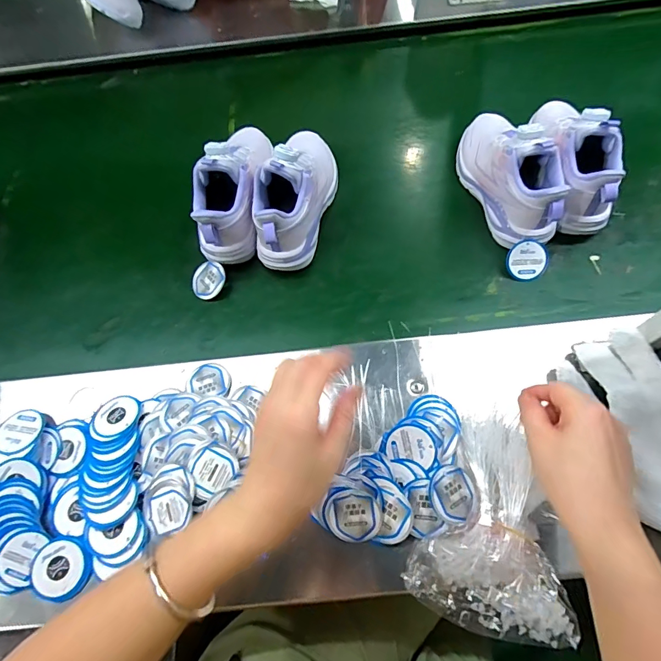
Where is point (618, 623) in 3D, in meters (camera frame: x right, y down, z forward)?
(0.174, 0.177, 0.247)

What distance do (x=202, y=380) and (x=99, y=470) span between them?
12.6 centimetres

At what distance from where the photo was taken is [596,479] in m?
0.27

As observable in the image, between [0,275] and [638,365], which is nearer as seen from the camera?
[638,365]

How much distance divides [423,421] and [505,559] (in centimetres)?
13.0

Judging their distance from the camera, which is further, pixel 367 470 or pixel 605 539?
pixel 367 470

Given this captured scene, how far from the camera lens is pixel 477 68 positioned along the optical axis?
64.5cm

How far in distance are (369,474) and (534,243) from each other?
0.34 metres

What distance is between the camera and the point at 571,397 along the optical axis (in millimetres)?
304

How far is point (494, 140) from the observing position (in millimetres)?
511

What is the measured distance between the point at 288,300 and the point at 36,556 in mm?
351

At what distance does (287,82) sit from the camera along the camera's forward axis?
27.97 inches

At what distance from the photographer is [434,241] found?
0.54 metres

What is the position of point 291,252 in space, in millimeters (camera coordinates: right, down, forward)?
(-48, -94, 496)

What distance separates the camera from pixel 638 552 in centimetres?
24.8

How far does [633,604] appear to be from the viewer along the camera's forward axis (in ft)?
0.79

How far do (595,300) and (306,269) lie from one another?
34.7cm

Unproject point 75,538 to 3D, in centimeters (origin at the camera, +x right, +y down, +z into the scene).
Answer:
(-23.7, 19.3, 37.9)

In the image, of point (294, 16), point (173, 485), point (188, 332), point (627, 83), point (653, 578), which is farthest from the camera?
point (294, 16)

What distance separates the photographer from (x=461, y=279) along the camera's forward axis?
1.681 feet

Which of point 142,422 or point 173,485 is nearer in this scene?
point 173,485

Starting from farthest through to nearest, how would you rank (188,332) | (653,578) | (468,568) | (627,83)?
(627,83) → (188,332) → (468,568) → (653,578)

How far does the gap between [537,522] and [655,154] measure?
0.55 metres
